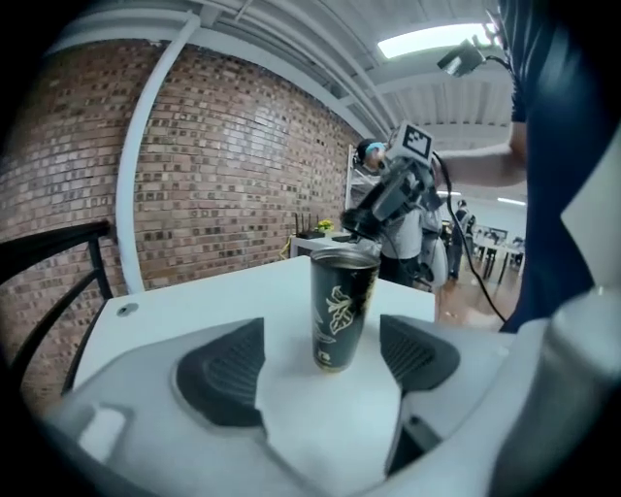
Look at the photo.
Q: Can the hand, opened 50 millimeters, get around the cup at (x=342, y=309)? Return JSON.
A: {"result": false}
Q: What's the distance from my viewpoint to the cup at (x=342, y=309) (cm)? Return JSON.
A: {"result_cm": 17.6}
